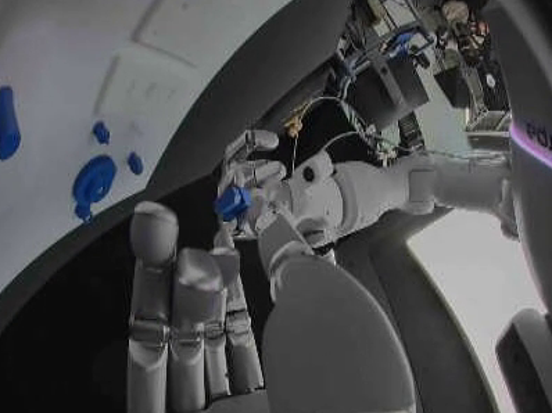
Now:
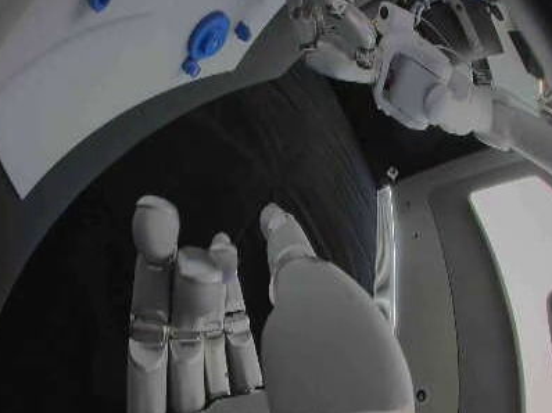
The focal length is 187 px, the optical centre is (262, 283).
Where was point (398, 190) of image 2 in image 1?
[341, 253]
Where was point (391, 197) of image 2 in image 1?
[335, 259]
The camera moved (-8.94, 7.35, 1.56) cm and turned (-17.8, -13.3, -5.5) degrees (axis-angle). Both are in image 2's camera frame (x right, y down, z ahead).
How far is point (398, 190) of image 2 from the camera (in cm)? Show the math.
In image 1: (341, 253)
Lens distortion: too large to triangulate
Depth ≈ 203.9 cm
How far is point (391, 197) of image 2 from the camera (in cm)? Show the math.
In image 1: (335, 259)
Lens distortion: too large to triangulate
Depth ≈ 207.6 cm
